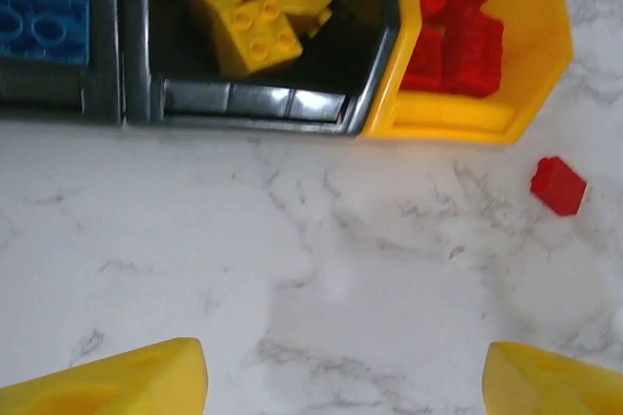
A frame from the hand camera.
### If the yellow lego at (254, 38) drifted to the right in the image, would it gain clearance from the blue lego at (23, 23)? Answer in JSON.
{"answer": "yes"}

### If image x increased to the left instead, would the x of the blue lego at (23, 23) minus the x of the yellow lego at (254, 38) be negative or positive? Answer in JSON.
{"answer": "positive"}

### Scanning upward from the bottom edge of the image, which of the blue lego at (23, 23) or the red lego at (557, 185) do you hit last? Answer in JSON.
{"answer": "the blue lego"}

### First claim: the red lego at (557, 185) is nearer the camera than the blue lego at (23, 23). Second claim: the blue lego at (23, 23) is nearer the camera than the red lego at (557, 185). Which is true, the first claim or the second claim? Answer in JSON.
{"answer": "the second claim"}

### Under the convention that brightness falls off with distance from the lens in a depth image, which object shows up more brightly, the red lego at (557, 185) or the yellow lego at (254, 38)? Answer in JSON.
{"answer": "the yellow lego"}

